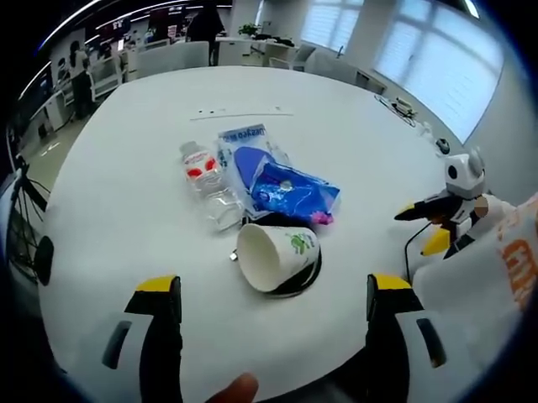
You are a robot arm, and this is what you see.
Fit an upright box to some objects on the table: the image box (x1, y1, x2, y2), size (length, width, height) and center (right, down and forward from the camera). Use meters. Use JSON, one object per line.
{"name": "clear plastic bottle", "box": [180, 141, 243, 231], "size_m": [0.157, 0.046, 0.056], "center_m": [-0.098, -0.031, 0.255]}

